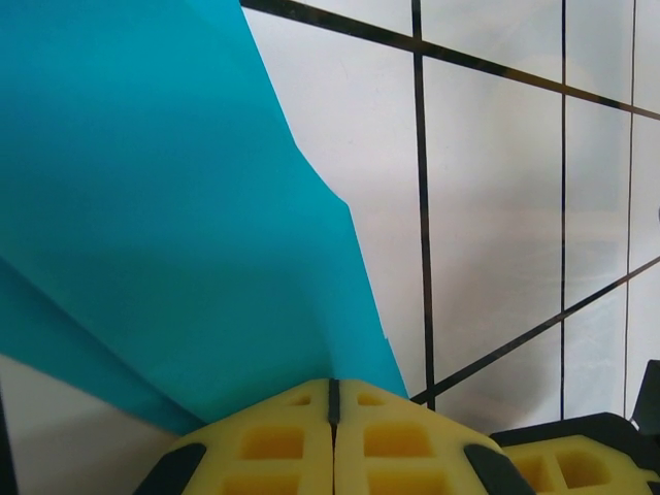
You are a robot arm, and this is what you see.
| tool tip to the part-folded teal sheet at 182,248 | 49 mm |
